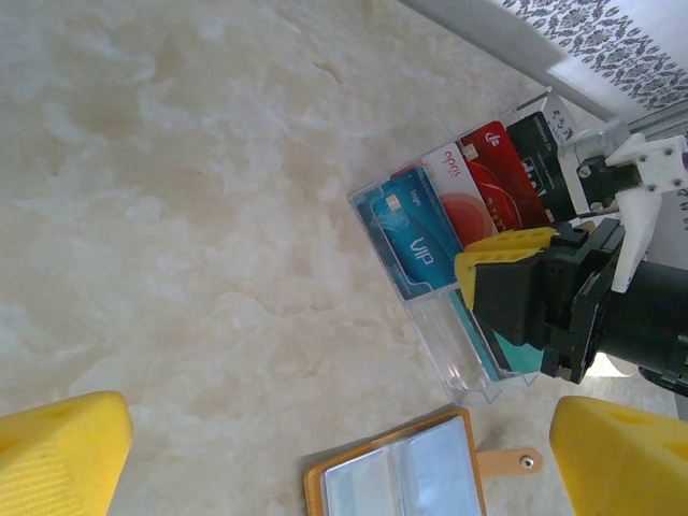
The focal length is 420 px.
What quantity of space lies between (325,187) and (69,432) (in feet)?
0.86

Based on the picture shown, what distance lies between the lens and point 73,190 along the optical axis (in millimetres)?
223

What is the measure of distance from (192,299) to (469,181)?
0.678 feet

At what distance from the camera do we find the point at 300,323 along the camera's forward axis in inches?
11.22

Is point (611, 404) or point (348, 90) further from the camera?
point (348, 90)

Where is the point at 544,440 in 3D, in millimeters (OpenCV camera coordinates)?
(204, 175, 412)

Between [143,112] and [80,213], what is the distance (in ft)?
0.24

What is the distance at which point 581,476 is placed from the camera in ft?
0.27

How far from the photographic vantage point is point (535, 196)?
302 millimetres

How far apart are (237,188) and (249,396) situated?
0.13 metres

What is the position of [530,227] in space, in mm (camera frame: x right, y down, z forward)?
(138, -24, 301)

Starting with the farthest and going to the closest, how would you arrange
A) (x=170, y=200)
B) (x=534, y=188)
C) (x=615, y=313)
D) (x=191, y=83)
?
1. (x=534, y=188)
2. (x=191, y=83)
3. (x=170, y=200)
4. (x=615, y=313)

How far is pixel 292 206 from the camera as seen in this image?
300mm

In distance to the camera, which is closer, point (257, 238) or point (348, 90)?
point (257, 238)

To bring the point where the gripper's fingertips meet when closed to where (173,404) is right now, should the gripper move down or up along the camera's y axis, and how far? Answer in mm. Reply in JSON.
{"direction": "down", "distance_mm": 44}

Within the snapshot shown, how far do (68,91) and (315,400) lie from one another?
234 mm

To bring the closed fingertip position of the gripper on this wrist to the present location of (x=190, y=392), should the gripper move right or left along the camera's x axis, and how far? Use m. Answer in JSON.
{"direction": "left", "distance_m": 0.083}

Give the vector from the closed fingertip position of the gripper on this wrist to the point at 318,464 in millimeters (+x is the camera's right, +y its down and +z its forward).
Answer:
(-12, 95, 173)

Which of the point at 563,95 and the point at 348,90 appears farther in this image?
the point at 563,95

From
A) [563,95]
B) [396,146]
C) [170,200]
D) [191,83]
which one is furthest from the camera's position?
[563,95]

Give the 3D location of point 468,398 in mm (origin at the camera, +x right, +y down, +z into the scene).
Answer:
(111, 115, 355)

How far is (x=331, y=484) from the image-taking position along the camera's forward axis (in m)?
0.26

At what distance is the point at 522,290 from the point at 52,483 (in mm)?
233

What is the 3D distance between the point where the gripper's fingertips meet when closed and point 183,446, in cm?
17.2

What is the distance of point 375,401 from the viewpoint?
30.7 centimetres

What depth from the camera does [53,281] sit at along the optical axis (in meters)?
0.21

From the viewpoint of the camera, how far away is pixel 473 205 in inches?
12.24
